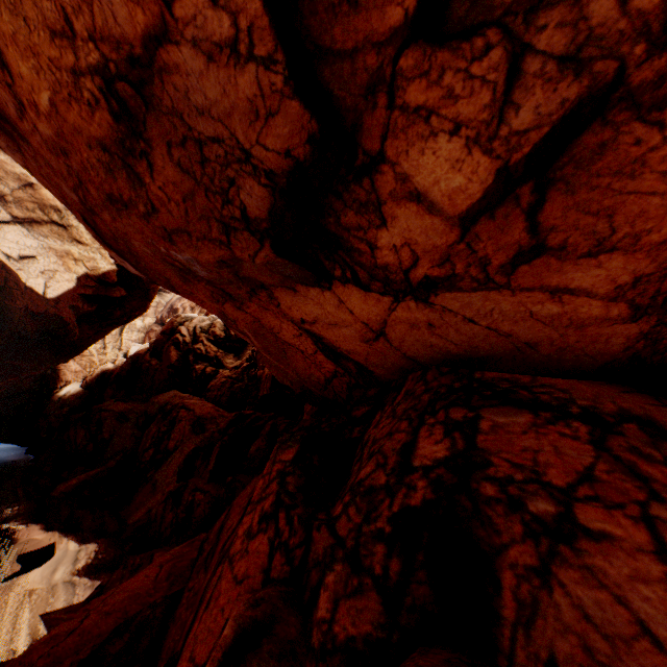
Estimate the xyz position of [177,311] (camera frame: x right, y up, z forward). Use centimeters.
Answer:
(-2191, 315, 4691)

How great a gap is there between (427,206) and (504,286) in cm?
183

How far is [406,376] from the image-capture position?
672 cm

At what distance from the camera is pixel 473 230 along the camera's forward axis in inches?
194

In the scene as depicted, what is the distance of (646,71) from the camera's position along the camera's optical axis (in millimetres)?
3338

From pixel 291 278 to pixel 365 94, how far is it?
13.3 feet

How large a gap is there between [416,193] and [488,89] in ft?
4.74

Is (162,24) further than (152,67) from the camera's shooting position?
No

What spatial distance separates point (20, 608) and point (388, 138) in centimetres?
1980

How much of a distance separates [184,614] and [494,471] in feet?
25.8

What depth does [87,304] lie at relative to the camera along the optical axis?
23.5m

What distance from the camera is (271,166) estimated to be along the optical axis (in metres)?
5.26

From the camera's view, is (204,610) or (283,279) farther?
(283,279)

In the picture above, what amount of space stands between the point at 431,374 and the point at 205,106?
18.7 feet

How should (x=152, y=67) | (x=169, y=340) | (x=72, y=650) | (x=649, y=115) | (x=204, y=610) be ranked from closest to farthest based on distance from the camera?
1. (x=649, y=115)
2. (x=204, y=610)
3. (x=152, y=67)
4. (x=72, y=650)
5. (x=169, y=340)

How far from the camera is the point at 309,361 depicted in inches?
408

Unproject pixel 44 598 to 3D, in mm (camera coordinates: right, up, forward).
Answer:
(-11463, -10513, 13219)

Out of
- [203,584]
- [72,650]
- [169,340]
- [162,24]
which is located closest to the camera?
[162,24]

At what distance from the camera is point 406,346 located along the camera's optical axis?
24.3ft

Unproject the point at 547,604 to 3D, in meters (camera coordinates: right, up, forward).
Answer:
(1.84, -2.33, 2.86)

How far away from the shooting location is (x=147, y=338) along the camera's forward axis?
1893 inches

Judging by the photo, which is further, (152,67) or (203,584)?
(203,584)

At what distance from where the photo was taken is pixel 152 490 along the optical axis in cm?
2262
